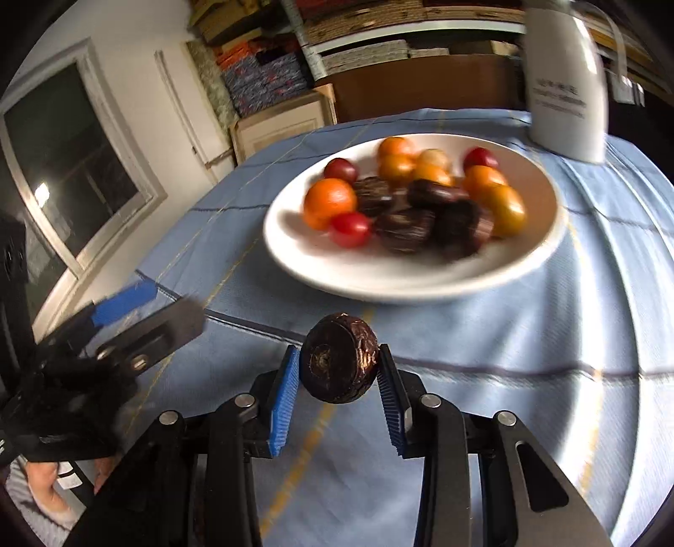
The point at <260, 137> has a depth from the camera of 118 centimeters.
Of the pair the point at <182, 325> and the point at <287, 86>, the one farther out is the point at <287, 86>.
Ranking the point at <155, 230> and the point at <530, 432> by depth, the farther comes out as the point at <155, 230>.
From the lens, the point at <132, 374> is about 7 centimeters away.
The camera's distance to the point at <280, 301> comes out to 20 centimeters.
